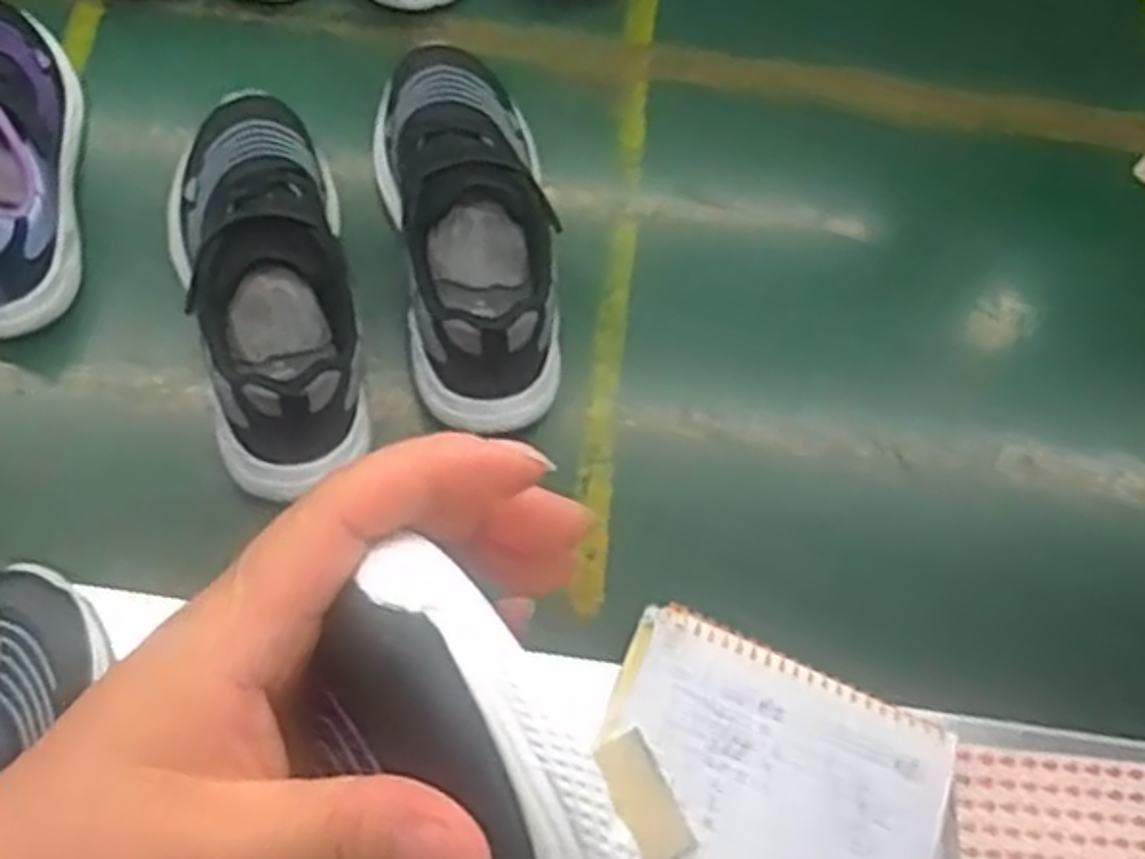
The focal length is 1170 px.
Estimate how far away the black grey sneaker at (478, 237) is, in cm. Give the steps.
Edge pixels: (438, 43), (511, 434)
Actual size across the view ≈ 21.4 cm
Size in pixels = √((511 - 438)² + (434 - 43)²) = 398 px
Depth = focal length · actual size / size in pixels = 1170 · 21.4 / 398 = 62.9 cm
